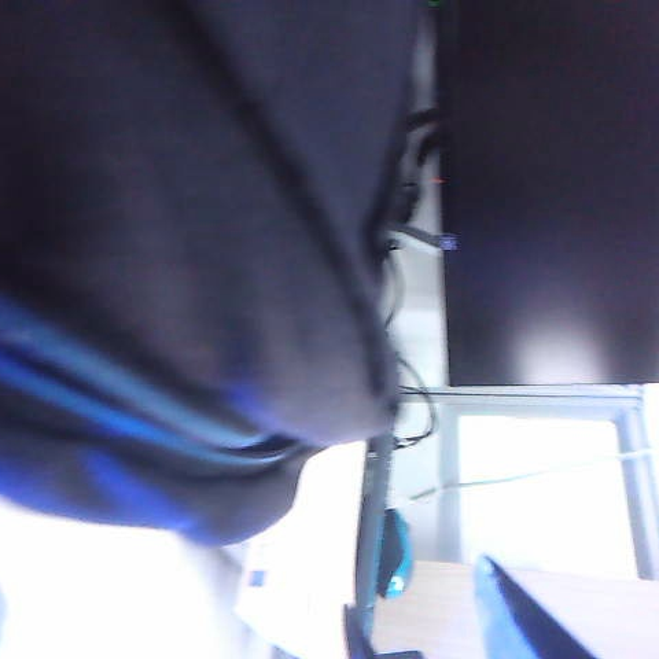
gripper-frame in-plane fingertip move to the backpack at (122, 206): 1.4 cm left; 5.4 cm up.
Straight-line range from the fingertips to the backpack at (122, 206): 5.7 cm.
